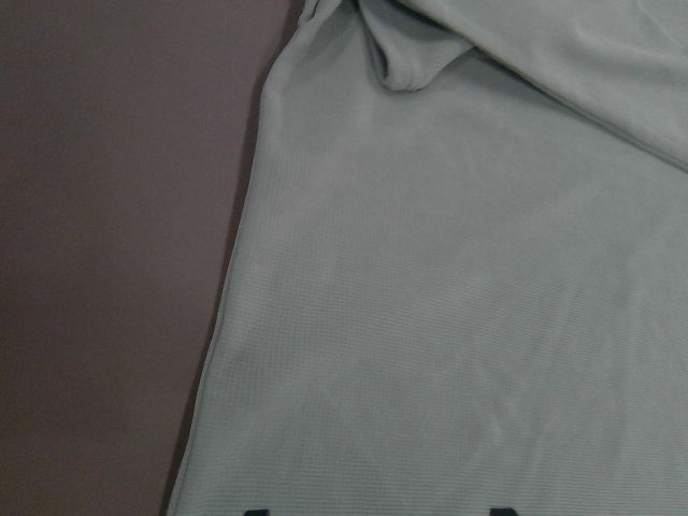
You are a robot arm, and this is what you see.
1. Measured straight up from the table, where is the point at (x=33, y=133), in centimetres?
About 0.0 centimetres.
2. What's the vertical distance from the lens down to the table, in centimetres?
About 21.2 centimetres.
